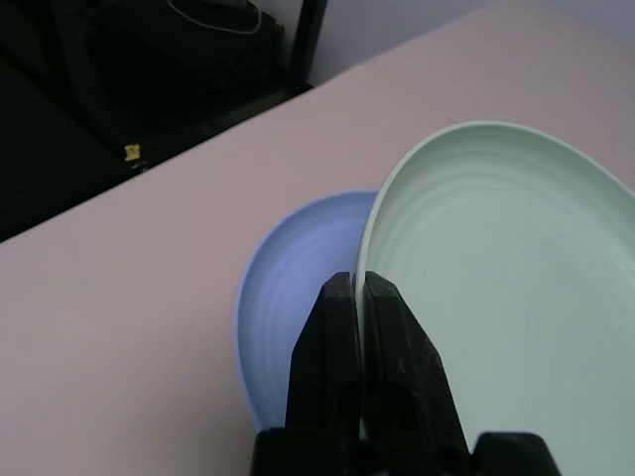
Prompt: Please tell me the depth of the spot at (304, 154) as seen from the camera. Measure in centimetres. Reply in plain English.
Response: In this image, the depth of the spot at (304, 154) is roughly 30.2 cm.

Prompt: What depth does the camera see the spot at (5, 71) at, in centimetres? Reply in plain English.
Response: The depth of the spot at (5, 71) is 118.6 cm.

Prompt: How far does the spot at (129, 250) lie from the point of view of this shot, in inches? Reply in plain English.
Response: The estimated depth of the spot at (129, 250) from the camera is 8.5 in.

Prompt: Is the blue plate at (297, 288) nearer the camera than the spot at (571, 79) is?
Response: yes

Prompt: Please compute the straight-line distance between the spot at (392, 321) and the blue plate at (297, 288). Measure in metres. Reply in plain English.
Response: From the spot at (392, 321) to the blue plate at (297, 288) it is 0.113 m.

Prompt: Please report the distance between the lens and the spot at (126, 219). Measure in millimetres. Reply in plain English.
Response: In camera coordinates, the spot at (126, 219) has a depth of 229 mm.

